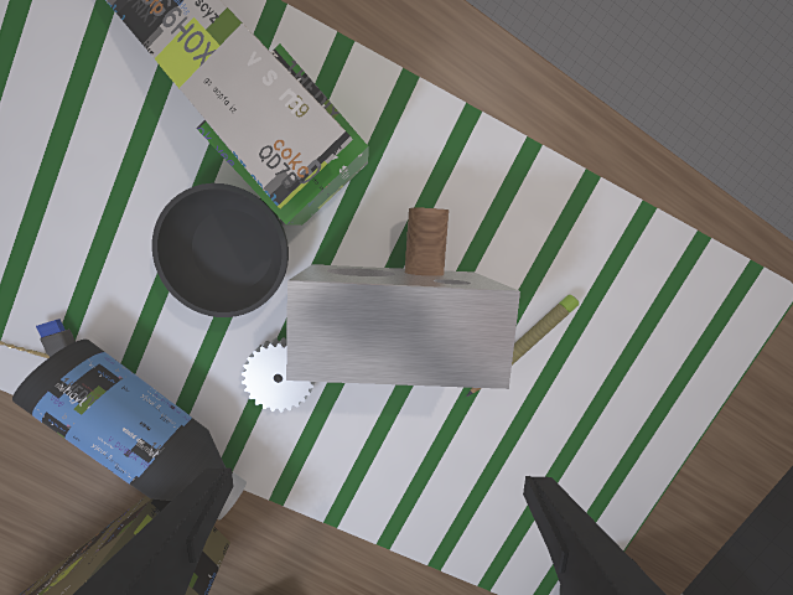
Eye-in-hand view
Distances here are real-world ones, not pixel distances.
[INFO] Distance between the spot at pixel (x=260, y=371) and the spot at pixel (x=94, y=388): 104 millimeters
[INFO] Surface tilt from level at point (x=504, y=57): 0 degrees
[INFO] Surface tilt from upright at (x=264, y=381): 90 degrees
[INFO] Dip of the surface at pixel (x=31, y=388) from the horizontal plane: 6 degrees
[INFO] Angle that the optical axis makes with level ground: 79 degrees
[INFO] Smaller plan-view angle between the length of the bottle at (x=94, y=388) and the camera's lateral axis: 42 degrees
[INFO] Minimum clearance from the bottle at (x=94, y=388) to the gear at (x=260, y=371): 40 millimeters
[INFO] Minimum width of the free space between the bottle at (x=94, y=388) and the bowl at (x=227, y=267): 69 millimeters
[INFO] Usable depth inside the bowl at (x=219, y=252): 24 millimeters
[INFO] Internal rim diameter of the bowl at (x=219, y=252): 81 millimeters
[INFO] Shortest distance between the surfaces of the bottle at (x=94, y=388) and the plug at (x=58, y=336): 5 millimeters
